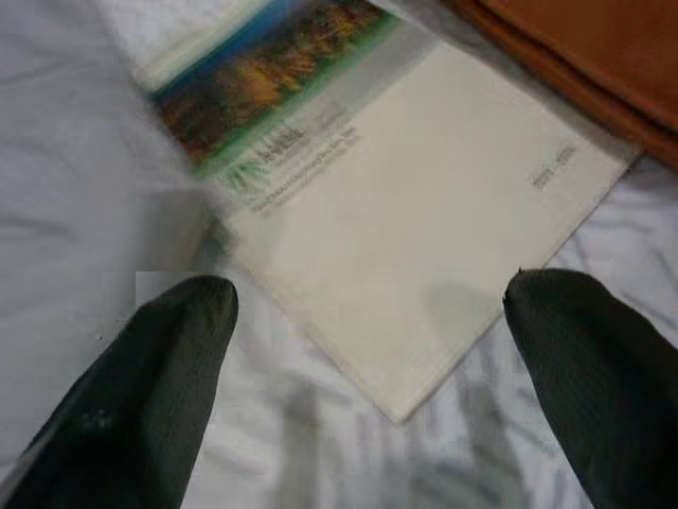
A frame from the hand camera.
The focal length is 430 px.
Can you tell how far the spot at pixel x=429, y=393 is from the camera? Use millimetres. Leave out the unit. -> 197
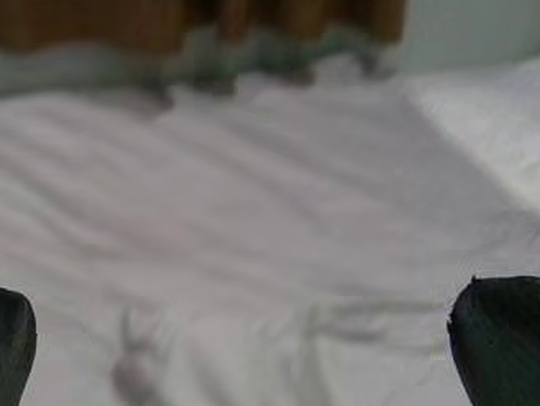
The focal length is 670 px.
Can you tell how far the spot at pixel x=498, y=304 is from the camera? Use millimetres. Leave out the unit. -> 93
